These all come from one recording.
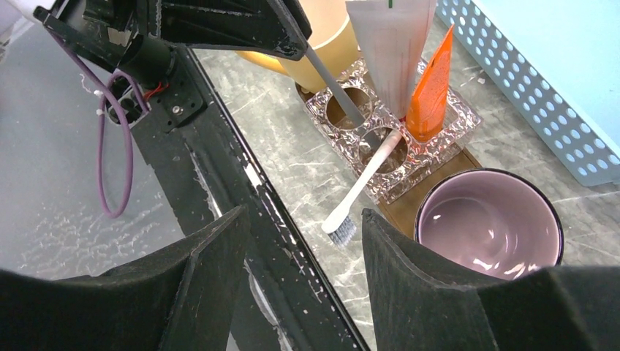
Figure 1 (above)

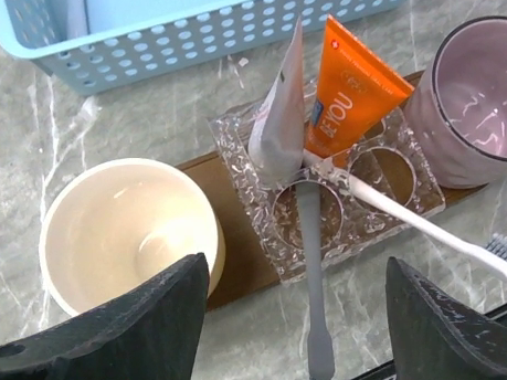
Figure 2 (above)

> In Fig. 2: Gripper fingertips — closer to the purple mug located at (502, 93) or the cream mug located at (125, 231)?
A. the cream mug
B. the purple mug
A. the cream mug
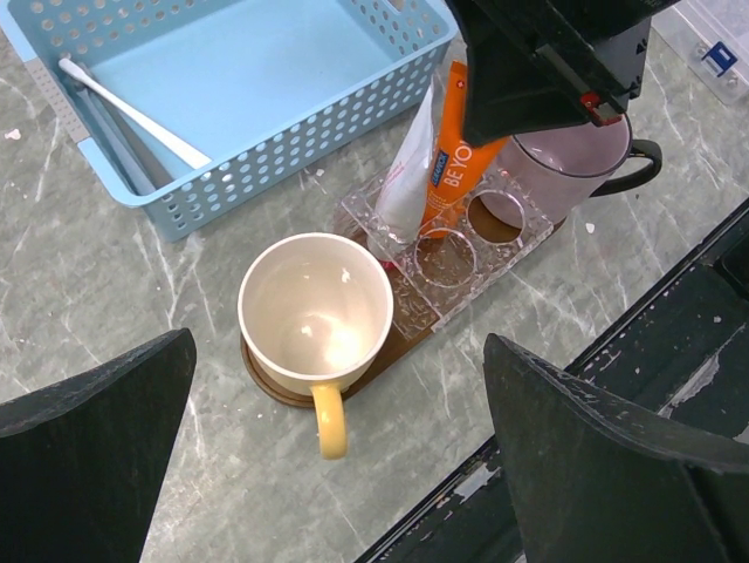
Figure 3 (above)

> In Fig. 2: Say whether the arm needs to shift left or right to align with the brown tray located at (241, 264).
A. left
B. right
A. left
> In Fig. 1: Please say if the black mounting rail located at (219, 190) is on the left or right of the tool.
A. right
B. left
B. left
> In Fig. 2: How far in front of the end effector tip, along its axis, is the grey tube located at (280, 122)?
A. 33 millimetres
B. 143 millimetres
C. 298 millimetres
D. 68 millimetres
D. 68 millimetres
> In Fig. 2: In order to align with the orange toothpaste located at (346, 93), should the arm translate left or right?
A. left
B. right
B. right
